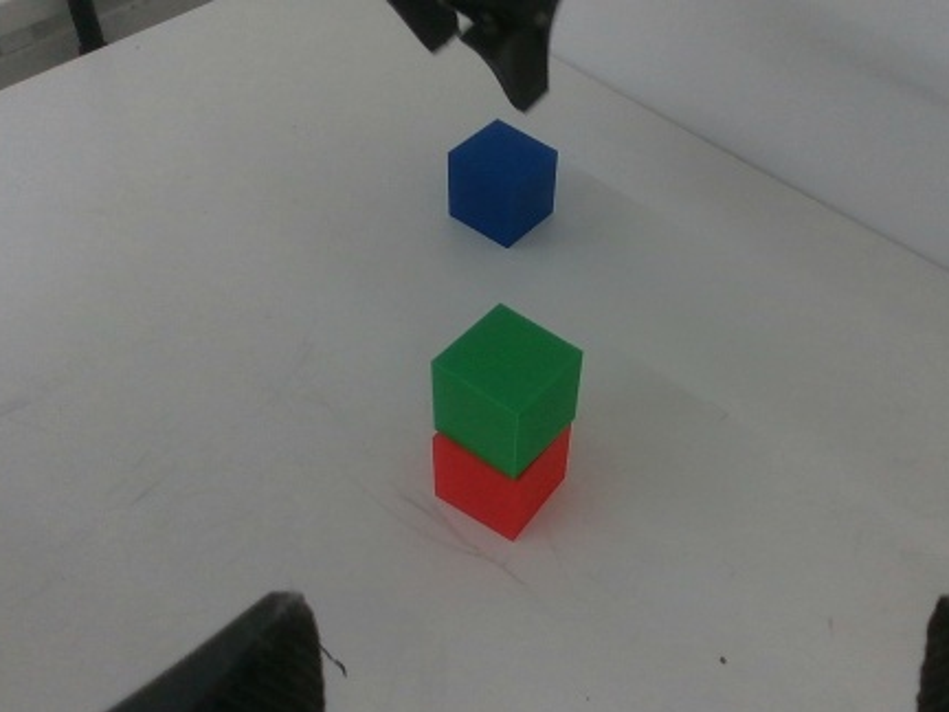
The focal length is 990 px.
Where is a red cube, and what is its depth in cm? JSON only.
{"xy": [497, 497], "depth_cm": 49.8}
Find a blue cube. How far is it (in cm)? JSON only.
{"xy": [501, 165], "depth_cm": 63.2}
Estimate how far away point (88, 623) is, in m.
0.475
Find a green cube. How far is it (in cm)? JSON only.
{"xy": [508, 372], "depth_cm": 44.6}
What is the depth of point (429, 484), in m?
0.542
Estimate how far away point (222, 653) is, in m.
0.096
